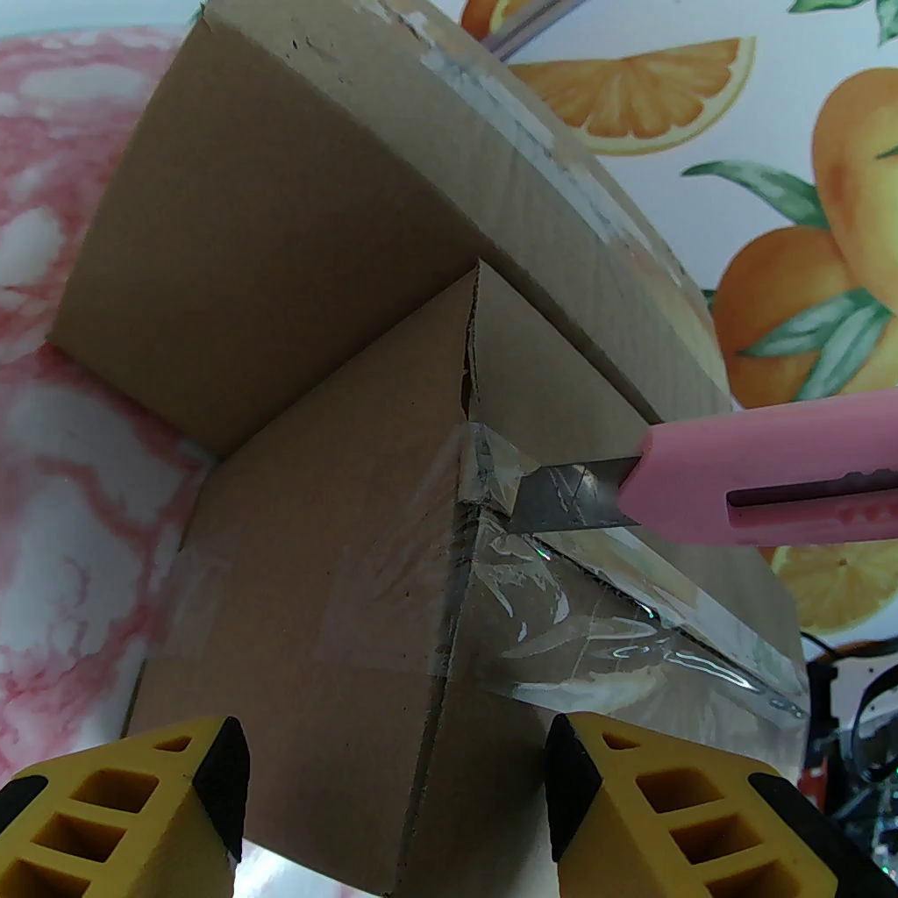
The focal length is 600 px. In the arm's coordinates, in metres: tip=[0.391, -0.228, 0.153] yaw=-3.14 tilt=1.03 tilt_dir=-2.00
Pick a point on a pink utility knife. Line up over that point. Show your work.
Pink utility knife: at (794, 474)
Where the gripper would land: (362, 724)
Offset right in the image ≈ 0.014 m
Offset up in the image ≈ 0.024 m
Image right, in the arm's axes = (cos(yaw), sin(yaw)) = (cos(-3.14), sin(-3.14)) = (-1.000, -0.002)
Image up, in the arm's axes = (-sin(yaw), cos(yaw)) = (0.002, -1.000)
Move = offset right × image right + offset up × image up = 0.014 × (-1.000, -0.002) + 0.024 × (0.002, -1.000) = (-0.014, -0.024) m
Target = tip + move = (0.391, -0.228) + (-0.014, -0.024) = (0.377, -0.252) m
Length of the move = √((-0.014)² + (-0.024)²) = 0.028 m
Lined up already (within 0.02 m)? 0.028 ≥ 0.02, so no
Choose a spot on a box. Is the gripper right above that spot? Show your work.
Box: at (302, 289)
Where the gripper would land: (362, 724)
Offset right in the image ≈ 0.001 m
Offset up in the image ≈ 0.111 m
Image right, in the arm's axes = (cos(yaw), sin(yaw)) = (cos(-3.14), sin(-3.14)) = (-1.000, -0.002)
Image up, in the arm's axes = (-sin(yaw), cos(yaw)) = (0.002, -1.000)
Move = offset right × image right + offset up × image up = 0.001 × (-1.000, -0.002) + 0.111 × (0.002, -1.000) = (-0.001, -0.111) m
Target = tip + move = (0.391, -0.228) + (-0.001, -0.111) = (0.390, -0.339) m
Length of the move = √((-0.001)² + (-0.111)²) = 0.111 m
Lined up (within 0.02 m)? 0.111 ≥ 0.02, so no
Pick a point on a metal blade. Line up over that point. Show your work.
Metal blade: at (566, 501)
Where the gripper would land: (362, 724)
Offset right in the image ≈ 0.019 m
Offset up in the image ≈ 0.034 m
Image right, in the arm's axes = (cos(yaw), sin(yaw)) = (cos(-3.14), sin(-3.14)) = (-1.000, -0.002)
Image up, in the arm's axes = (-sin(yaw), cos(yaw)) = (0.002, -1.000)
Move = offset right × image right + offset up × image up = 0.019 × (-1.000, -0.002) + 0.034 × (0.002, -1.000) = (-0.019, -0.034) m
Target = tip + move = (0.391, -0.228) + (-0.019, -0.034) = (0.372, -0.262) m
Length of the move = √((-0.019)² + (-0.034)²) = 0.039 m
Lined up already (within 0.02 m)? 0.039 ≥ 0.02, so no
